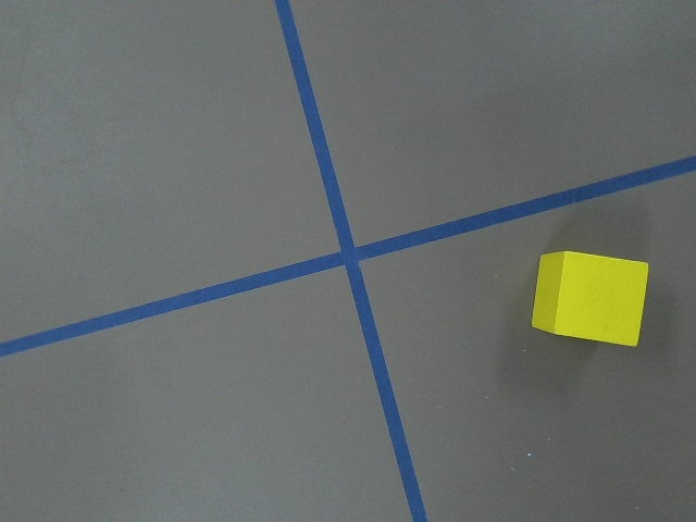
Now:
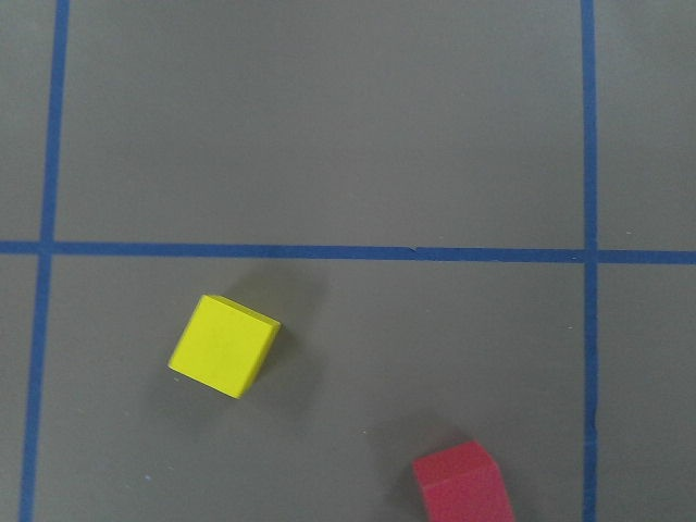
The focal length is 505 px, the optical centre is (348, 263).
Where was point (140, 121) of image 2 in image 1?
[403, 104]
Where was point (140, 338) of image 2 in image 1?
[474, 319]
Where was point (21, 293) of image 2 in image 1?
[341, 308]
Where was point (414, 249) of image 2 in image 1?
out of view
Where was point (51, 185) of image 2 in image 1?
[337, 195]
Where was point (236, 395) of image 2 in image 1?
[635, 343]
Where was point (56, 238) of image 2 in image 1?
[356, 244]
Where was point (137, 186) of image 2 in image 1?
[421, 170]
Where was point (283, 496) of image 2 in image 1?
[668, 436]
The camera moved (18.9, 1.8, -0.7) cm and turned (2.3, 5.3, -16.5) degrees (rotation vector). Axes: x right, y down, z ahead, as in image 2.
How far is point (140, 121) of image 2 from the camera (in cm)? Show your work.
Match in image 1: (403, 104)
Lens distortion: small
Without the rotation = (403, 104) rotated by (-2.3, -5.3, 16.5) degrees = (395, 142)
Shift in x = 395 - 140 = 255 px
Pixels from centre = 395 - 348 = 47 px
Depth = (focal length * move right - pixels from centre * move ahead) / shift = (505 * 18.9 - 47 * (-0.7)) / 255 = (9544.5 - (-32.9)) / 255 = 9577.4 / 255 = 37.6 cm
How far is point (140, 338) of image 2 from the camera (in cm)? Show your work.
Match in image 1: (474, 319)
Lens distortion: small
Without the rotation = (474, 319) rotated by (-2.3, -5.3, 16.5) degrees = (403, 365)
Shift in x = 403 - 140 = 263 px
Pixels from centre = 403 - 348 = 55 px
Depth = (focal length * move right - pixels from centre * move ahead) / shift = (505 * 18.9 - 55 * (-0.7)) / 263 = (9544.5 - (-38.5)) / 263 = 9583 / 263 = 36.4 cm
